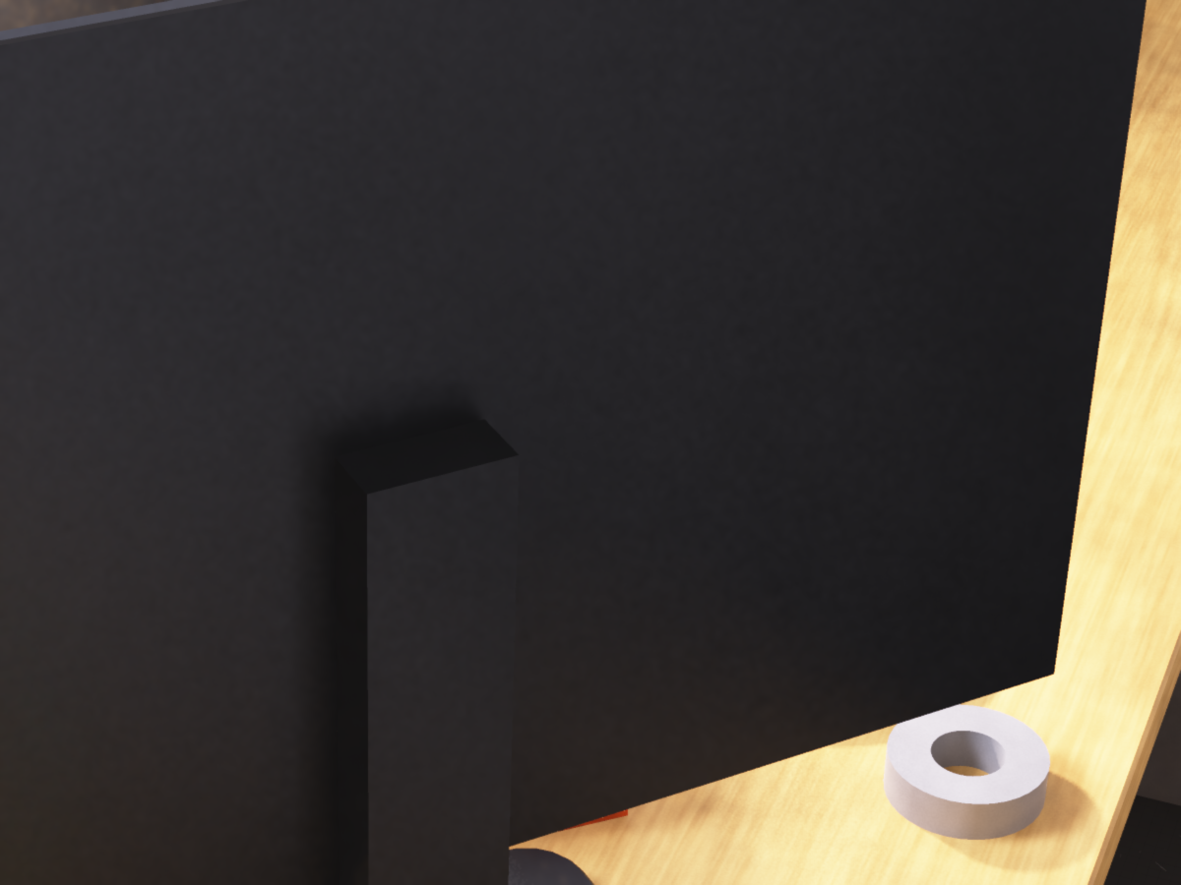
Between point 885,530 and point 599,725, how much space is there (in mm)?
130

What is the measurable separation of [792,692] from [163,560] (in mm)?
282

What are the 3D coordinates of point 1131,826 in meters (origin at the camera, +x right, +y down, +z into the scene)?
(0.410, 0.291, 2.392)

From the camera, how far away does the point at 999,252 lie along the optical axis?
1133 millimetres

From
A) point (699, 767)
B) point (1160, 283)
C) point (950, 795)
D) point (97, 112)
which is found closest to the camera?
point (97, 112)

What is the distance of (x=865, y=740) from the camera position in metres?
1.372

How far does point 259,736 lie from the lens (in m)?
1.074

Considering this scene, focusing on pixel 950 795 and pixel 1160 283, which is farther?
pixel 1160 283

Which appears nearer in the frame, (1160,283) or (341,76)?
(341,76)

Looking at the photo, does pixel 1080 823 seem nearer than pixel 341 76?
No

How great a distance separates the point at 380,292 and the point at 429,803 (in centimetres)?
19.2

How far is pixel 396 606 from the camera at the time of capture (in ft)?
3.410

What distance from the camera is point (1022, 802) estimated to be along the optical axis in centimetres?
131.4

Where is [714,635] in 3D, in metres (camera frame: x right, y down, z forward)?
(0.046, 0.071, 1.158)

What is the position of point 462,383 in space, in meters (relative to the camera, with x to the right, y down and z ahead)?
(-0.042, -0.019, 1.042)

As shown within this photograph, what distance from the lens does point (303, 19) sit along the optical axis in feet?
3.099

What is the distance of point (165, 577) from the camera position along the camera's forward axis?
102.1 centimetres

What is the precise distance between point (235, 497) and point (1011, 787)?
1.424 ft

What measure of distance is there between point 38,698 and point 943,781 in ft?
1.462

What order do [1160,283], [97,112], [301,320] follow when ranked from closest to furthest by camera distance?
1. [97,112]
2. [301,320]
3. [1160,283]

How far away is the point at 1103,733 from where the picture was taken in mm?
1382

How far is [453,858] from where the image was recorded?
110.9 cm

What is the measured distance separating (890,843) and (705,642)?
0.654 ft
